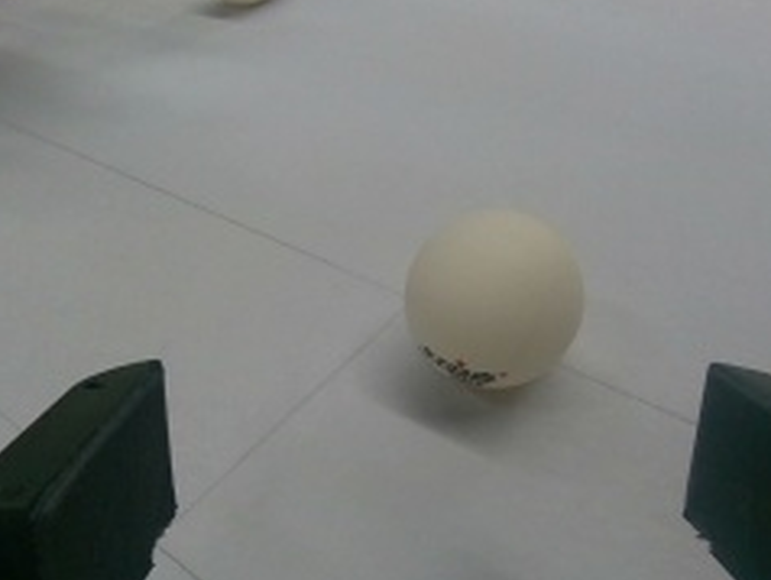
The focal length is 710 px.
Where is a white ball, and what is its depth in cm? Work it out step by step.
Position in the image: (494, 290)
Opposite edges: (406, 299), (581, 299)
Size in the image = 581 - 406 = 175 px
Physical size ≈ 3.7 cm
Distance = focal length * physical size / size in the image = 710 * 3.7 / 175 = 15.0 cm
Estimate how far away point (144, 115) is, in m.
0.289
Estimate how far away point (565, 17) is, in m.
0.319
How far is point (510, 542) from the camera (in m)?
0.142
